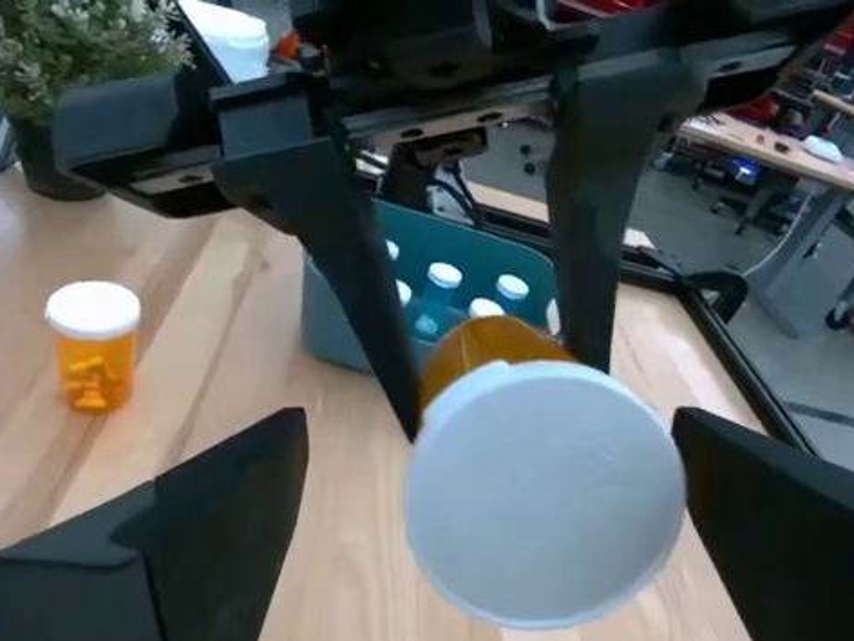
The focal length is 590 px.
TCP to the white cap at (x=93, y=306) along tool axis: 0.20 m
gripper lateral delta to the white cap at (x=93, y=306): Left 0.20 m
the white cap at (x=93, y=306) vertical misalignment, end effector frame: Down 0.04 m
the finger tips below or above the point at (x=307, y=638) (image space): Above
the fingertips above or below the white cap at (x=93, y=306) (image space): Below
